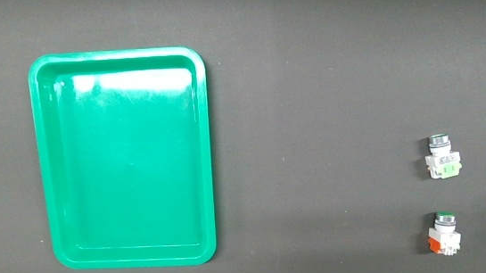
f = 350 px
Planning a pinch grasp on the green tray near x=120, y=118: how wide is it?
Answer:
26.2 centimeters.
